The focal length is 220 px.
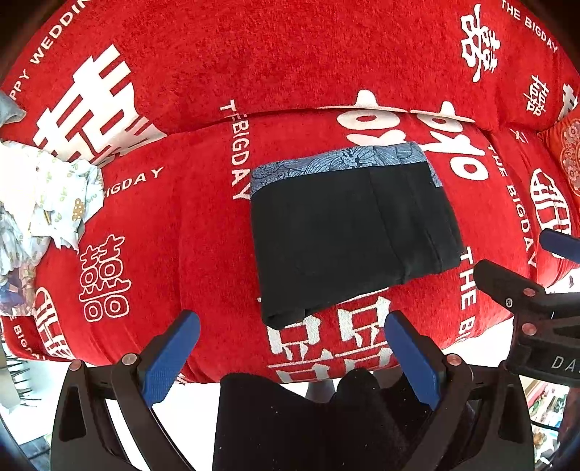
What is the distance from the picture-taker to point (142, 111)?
12.26 inches

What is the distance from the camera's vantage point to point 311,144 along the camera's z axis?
0.374 metres

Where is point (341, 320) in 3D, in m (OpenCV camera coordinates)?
(0.073, 0.109, 0.313)

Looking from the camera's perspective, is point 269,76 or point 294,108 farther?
point 294,108

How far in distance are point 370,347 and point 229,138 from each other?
46.3cm

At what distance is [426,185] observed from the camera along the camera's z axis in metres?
0.270

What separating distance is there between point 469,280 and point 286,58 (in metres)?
0.493

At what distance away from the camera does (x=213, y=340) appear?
0.329 meters

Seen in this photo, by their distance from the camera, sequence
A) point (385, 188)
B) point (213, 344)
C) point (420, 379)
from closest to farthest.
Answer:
point (420, 379), point (385, 188), point (213, 344)

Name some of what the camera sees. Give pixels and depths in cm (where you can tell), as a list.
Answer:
- crumpled pale printed cloth [44, 203]
- black pants [348, 232]: 26.5 cm
- blue patterned waistband [341, 163]: 28.0 cm

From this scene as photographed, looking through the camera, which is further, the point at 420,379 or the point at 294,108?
the point at 294,108

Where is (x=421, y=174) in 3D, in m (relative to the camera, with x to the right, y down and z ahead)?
(0.186, -0.104, 0.272)

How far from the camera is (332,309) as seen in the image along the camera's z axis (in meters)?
0.314

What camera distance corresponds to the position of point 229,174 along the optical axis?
1.245ft

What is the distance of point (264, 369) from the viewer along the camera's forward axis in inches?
12.79

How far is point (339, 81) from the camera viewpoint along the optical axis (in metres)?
0.318

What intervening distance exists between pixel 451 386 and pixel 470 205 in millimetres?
420

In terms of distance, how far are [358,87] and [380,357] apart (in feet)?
1.577
